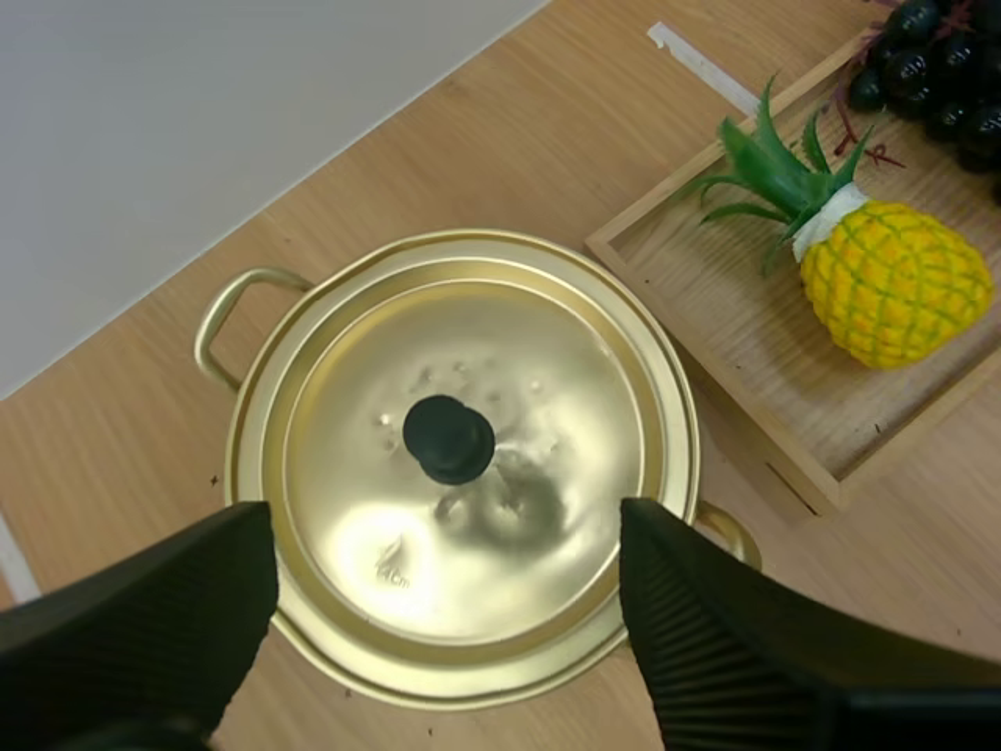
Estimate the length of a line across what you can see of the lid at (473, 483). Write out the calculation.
Physical size ~ 16.9 cm
Edge pixels: (386, 246), (550, 689)
Size in pixels = sqrt((550 - 386)**2 + (689 - 246)**2) = 472 px
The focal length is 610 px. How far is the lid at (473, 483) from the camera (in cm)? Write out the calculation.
Distance from the camera = focal length * physical size / size in pixels = 610 * 16.9 / 472 = 21.8 cm
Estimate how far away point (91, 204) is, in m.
0.280
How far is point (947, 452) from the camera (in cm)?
26.6
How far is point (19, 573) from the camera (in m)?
0.301
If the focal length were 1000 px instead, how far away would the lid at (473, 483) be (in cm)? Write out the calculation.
Distance from the camera = focal length * physical size / size in pixels = 1000 * 16.9 / 472 = 35.8 cm
